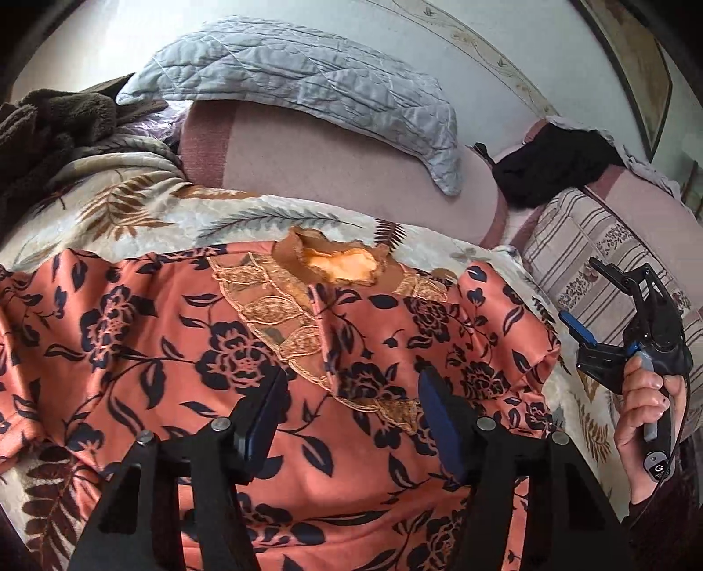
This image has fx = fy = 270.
**Question:** Is point <434, 143> out past 300 millimetres from the camera?
**Answer:** Yep.

**Question:** Of the two, point <240, 231> and point <402, 257>, which one is farther back?
**Answer:** point <402, 257>

**Question:** Range to point <407, 416>? (in mm)
**Answer:** 204

**Question:** Can you see whether point <134, 320> or point <254, 224> is farther from the camera?
**Answer:** point <254, 224>

